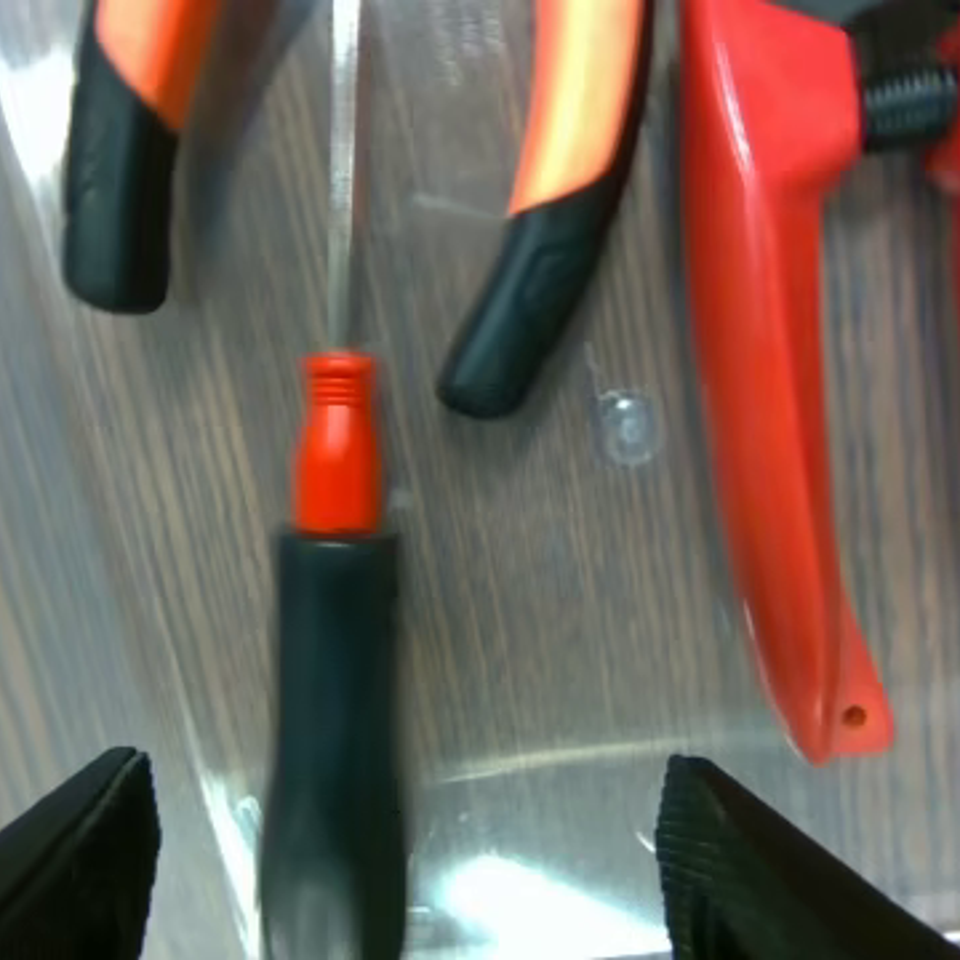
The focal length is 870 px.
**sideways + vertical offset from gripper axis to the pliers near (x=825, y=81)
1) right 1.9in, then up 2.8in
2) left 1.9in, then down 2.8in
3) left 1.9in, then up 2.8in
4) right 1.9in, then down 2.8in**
1

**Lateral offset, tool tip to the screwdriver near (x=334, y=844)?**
Left 0.4in

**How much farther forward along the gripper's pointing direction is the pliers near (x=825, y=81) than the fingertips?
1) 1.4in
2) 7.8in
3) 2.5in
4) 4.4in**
1

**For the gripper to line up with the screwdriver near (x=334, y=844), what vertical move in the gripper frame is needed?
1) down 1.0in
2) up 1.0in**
1

